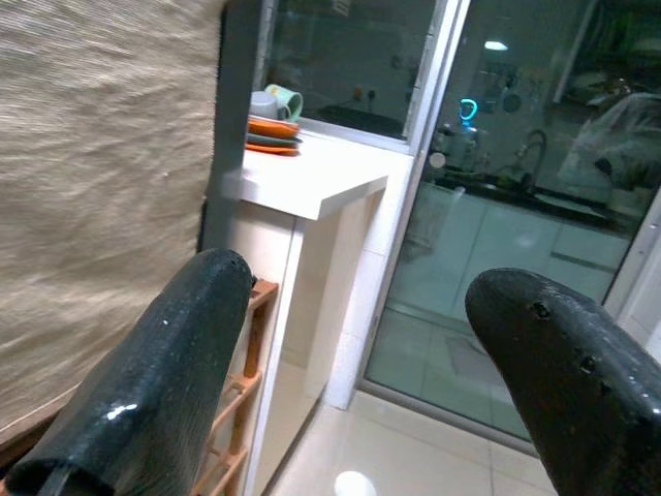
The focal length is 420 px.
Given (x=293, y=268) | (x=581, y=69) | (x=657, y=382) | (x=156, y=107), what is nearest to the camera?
(x=657, y=382)

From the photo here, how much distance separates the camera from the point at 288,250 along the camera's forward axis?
645 millimetres

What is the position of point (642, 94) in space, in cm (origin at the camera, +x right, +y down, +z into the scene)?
(72.8, -35.1, 96.3)

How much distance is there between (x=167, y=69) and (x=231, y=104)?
0.321 ft

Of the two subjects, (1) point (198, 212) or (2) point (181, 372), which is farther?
(1) point (198, 212)

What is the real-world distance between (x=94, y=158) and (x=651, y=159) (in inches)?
45.55

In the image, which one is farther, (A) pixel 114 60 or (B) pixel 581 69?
(B) pixel 581 69

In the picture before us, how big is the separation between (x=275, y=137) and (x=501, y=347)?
870 millimetres

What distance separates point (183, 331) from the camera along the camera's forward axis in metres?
0.064

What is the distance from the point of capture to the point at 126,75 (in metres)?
0.289

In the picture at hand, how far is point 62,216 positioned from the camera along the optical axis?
272mm

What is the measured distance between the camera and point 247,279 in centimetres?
9.9

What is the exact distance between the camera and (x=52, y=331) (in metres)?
0.287

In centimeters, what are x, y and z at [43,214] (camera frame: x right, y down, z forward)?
(-17.7, -2.0, 26.1)

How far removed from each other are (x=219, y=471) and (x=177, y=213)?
1.726 feet

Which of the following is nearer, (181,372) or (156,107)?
(181,372)

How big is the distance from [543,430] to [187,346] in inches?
2.52

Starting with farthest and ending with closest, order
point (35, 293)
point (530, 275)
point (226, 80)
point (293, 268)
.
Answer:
point (293, 268)
point (226, 80)
point (35, 293)
point (530, 275)

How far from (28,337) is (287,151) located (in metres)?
0.706

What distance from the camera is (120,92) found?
28.8 centimetres

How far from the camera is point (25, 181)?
244 millimetres

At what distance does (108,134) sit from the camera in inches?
11.34

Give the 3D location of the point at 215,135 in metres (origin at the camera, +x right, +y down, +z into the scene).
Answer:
(-0.109, -0.107, 0.406)
